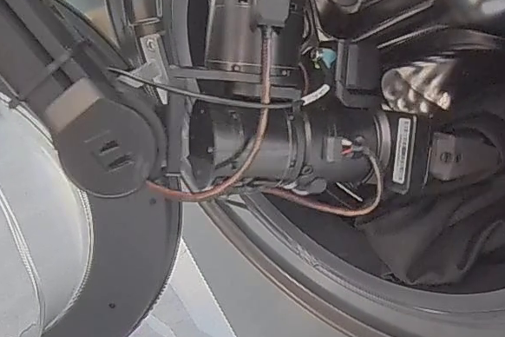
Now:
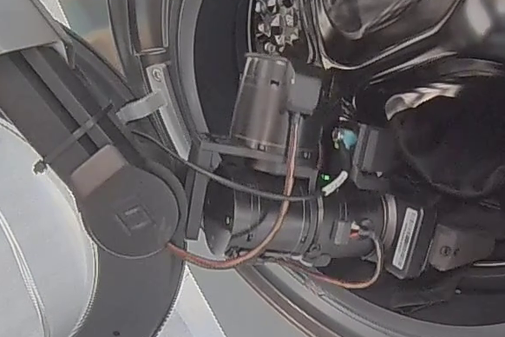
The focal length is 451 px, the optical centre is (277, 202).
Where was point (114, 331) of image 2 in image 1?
[110, 304]
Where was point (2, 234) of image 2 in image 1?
out of view
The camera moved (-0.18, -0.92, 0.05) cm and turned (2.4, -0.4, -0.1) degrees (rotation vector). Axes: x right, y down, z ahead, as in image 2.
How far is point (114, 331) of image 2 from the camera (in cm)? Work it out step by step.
In image 1: (110, 304)
Lens distortion: too large to triangulate
Depth ≈ 42.8 cm
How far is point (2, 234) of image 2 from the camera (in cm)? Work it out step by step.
In image 1: out of view, so can't triangulate
Depth ≈ 29.7 cm
